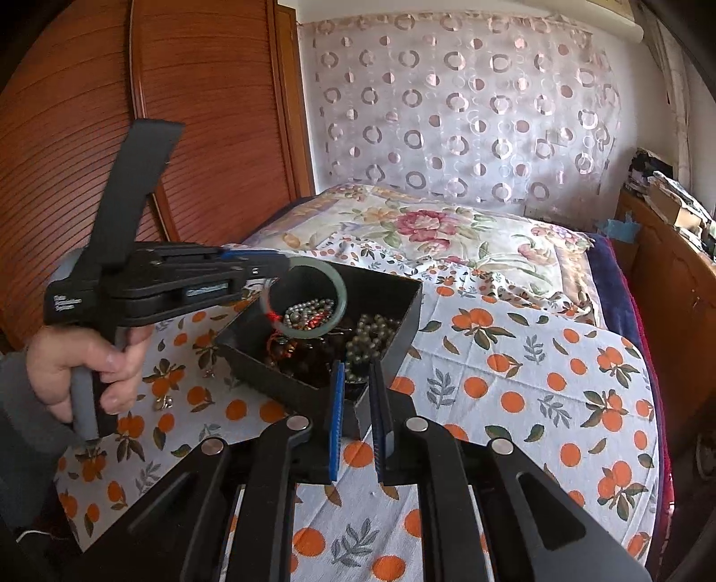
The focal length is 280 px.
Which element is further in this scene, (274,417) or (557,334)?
(557,334)

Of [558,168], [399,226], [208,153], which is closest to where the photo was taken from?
[208,153]

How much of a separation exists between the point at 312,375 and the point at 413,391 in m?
0.084

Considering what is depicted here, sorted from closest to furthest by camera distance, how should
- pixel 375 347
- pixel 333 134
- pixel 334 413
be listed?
pixel 334 413 → pixel 375 347 → pixel 333 134

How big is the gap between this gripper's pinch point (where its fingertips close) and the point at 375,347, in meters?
0.100

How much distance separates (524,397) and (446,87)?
1.987 metres

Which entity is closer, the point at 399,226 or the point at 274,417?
the point at 274,417

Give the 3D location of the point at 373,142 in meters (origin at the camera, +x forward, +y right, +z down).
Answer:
(1.860, 0.128, -1.222)

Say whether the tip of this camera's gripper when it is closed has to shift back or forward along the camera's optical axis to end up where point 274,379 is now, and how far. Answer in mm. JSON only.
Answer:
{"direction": "forward", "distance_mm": 47}

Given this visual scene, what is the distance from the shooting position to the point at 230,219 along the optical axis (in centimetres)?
101.0

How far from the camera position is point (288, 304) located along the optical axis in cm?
26.9

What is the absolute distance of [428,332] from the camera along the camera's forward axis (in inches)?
10.21

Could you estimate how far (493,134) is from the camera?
4.735ft

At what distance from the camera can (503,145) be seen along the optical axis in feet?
4.777

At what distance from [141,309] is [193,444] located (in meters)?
0.144

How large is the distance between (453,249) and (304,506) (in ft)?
2.982

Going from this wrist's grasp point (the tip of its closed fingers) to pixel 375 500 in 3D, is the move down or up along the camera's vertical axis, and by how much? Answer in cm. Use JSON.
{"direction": "down", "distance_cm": 9.2}

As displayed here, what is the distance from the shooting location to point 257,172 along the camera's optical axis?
1074 millimetres

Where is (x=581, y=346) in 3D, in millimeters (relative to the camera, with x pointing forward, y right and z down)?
(215, 235, 47)

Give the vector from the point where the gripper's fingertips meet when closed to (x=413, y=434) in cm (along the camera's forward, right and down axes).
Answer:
(-5.6, 1.6, 0.2)

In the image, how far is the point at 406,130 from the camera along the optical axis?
1.702m

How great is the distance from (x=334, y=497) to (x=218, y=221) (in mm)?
1065

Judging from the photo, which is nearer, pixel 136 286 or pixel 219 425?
pixel 136 286

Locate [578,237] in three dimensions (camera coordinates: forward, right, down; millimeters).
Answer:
(929, 1009, -293)

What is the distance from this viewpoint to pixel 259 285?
347 mm

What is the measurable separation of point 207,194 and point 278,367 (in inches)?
36.89

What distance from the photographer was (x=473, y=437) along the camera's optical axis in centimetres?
17.2
